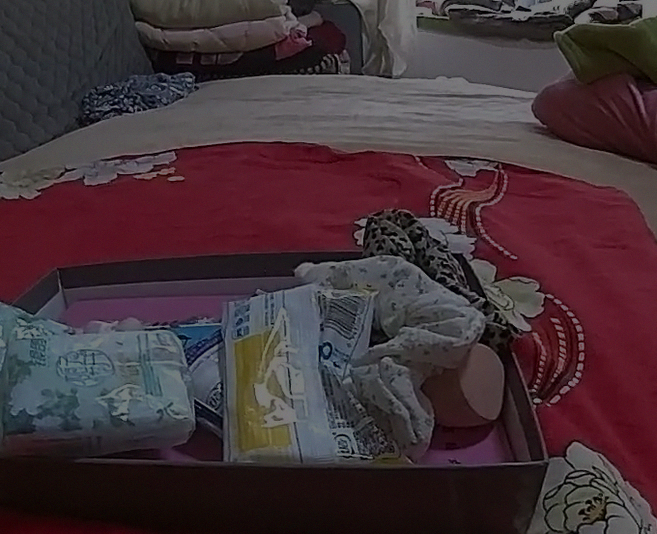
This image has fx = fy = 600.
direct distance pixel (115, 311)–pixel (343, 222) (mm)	221
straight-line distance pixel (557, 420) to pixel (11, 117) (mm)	1180
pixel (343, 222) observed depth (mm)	539
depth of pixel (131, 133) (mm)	1062
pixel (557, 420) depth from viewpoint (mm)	269
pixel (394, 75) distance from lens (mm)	2559
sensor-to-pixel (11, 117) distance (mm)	1086
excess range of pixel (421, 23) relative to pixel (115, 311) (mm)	2357
